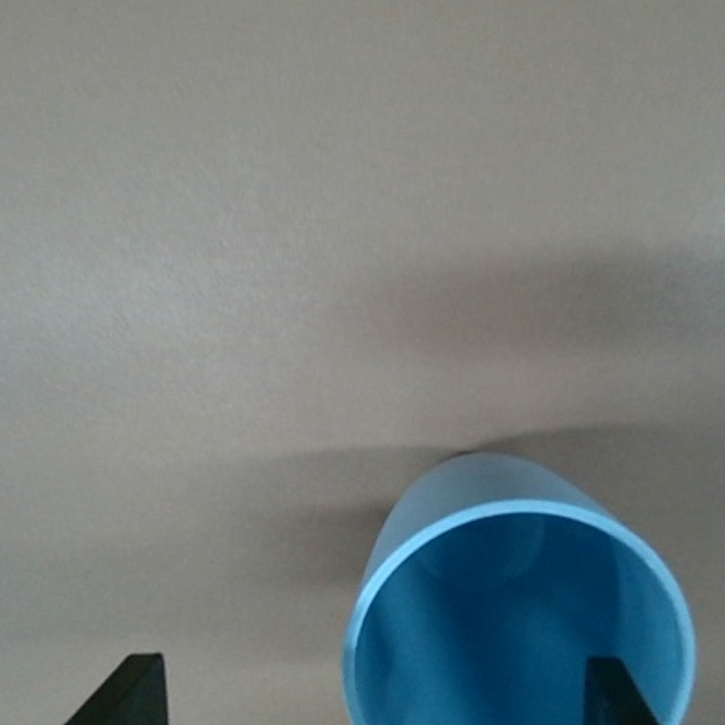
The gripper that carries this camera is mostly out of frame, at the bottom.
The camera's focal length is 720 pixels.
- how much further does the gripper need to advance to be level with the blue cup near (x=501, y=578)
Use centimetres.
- Close to 9.6 cm.
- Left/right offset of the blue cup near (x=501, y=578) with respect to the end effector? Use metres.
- 0.040 m to the right, roughly.
